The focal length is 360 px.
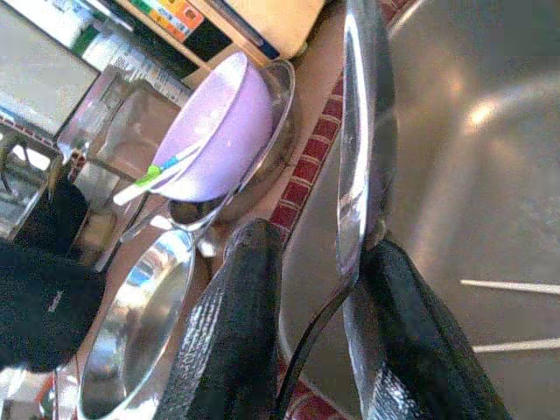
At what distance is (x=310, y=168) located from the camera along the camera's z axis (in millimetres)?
269

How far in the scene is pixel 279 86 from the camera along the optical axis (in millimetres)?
301

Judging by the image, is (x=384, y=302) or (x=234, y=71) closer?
(x=384, y=302)

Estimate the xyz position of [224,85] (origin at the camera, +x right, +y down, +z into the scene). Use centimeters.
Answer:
(-5.2, -11.5, 33.2)

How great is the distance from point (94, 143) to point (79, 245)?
29.0 cm

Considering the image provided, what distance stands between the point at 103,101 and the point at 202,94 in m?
0.129

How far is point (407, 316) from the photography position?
64 mm

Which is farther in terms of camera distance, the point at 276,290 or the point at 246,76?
the point at 246,76

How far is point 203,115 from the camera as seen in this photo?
350 millimetres

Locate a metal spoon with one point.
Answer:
[360, 166]

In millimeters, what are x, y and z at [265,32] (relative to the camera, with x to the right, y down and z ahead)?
(-12, -154, 310)

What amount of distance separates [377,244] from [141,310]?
0.315 metres

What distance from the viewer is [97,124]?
39.1cm

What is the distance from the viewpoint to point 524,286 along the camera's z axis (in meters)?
0.254

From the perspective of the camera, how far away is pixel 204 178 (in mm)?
266

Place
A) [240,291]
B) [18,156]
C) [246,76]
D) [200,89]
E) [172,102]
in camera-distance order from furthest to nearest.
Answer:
[18,156], [172,102], [200,89], [246,76], [240,291]

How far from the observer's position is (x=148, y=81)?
43.9cm

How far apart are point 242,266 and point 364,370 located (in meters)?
0.032
